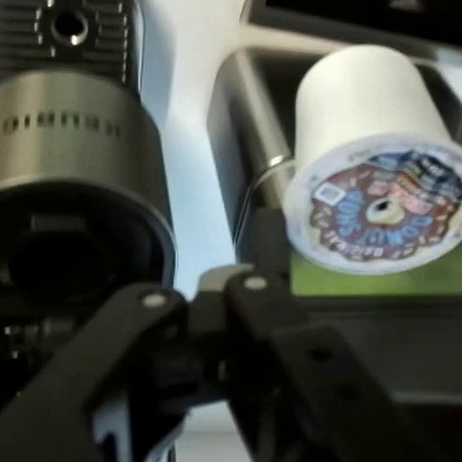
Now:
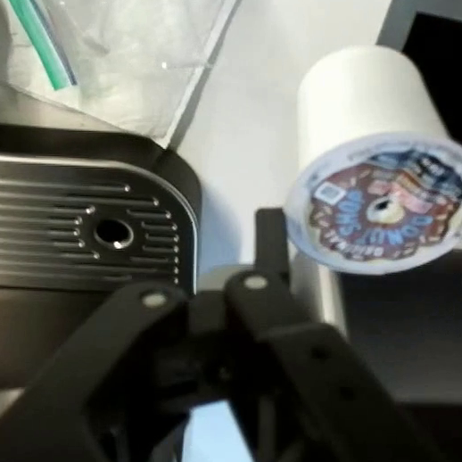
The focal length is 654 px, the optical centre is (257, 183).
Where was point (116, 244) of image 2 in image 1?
[72, 39]
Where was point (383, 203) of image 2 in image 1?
moved
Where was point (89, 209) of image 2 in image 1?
[49, 0]
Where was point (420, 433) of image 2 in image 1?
on the gripper
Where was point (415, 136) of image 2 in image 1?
moved
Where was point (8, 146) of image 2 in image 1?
out of view
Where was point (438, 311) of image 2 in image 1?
hidden
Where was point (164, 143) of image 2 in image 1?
out of view
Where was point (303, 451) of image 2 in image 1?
on the gripper
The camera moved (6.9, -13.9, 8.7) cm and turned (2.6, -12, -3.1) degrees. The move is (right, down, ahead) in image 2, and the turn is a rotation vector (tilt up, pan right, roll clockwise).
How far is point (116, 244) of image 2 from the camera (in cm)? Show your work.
Same point in image 1: (72, 39)
Lens distortion: small
Corrected for the turn = (72, 39) rotated by (-2.6, 12, 3.1) degrees = (221, 69)
Shift in y = 69 − 244 = -175 px
Pixels from centre = 69 − 183 = -114 px
Depth = (focal length × move down − pixels from centre × move ahead) / shift = (654 × (-13.9) − (-114) × 8.7) / (-175) = (-9090.6 − (-991.8)) / (-175) = -8098.8 / (-175) = 46.3 cm
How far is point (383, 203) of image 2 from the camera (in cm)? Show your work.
Same point in image 1: it moved, so can't triangulate
Depth ≈ 15.9 cm
